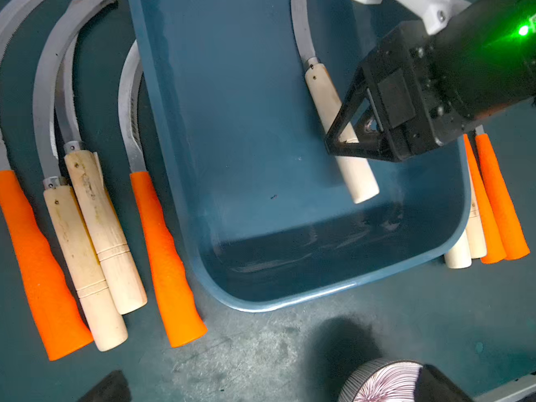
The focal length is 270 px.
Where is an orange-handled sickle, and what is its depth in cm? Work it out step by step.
Location: (65, 334)
Edge pixels: (1, 170), (72, 352)
Span in the image = sqrt((72 - 1)^2 + (352 - 170)^2) = 195 px
Actual span ≈ 14.5 cm
Depth = focal length * actual span / span in the image = 270 * 14.5 / 195 = 20.1 cm
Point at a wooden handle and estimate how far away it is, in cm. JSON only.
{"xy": [82, 162], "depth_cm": 21.9}
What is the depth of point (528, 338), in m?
0.354
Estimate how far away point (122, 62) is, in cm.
24.4
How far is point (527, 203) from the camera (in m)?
0.355
